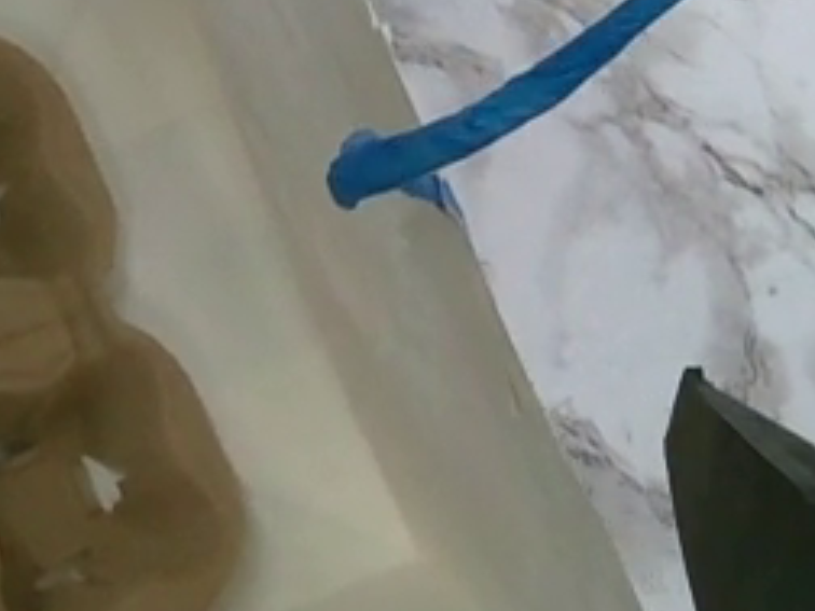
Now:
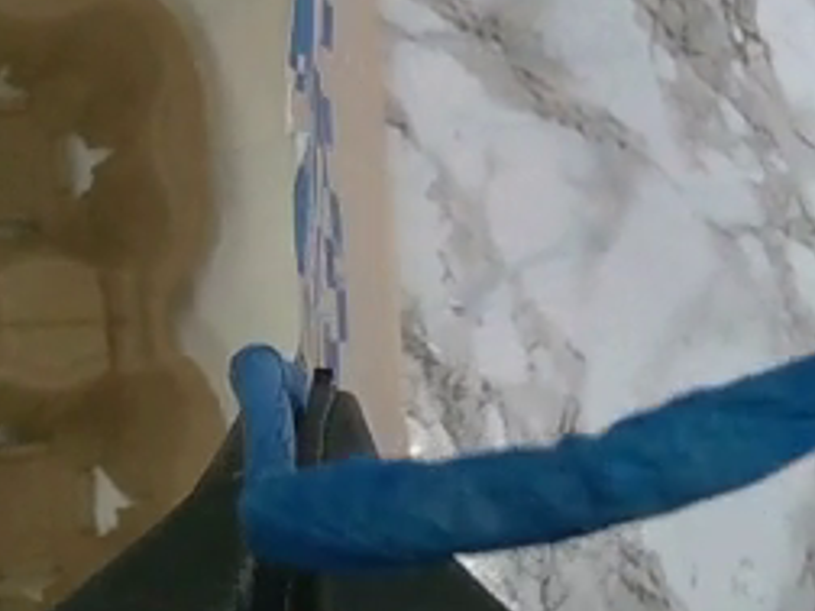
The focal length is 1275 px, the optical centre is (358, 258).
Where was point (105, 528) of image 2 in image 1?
[110, 504]
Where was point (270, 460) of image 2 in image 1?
on the gripper
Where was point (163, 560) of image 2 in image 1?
on the gripper
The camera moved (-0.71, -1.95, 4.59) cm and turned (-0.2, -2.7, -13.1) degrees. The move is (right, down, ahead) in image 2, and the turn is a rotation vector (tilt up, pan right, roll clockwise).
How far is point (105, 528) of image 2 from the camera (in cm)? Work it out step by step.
Same point in image 1: (110, 504)
Lens distortion: small
Corrected for the turn = (110, 504) rotated by (0.2, 2.7, 13.1) degrees = (123, 442)
Shift in y = 442 - 528 = -86 px
Pixels from centre = 442 - 258 = 184 px
Depth = (focal length · move down - pixels from centre · move ahead) / shift = (1275 · (-1.95) - 184 · 4.59) / (-86) = (-2486.25 - 844.56) / (-86) = -3330.81 / (-86) = 38.7 cm
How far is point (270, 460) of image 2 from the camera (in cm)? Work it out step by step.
Same point in image 1: it moves with the camera, so can't triangulate
Depth by eye ≈ 11.8 cm
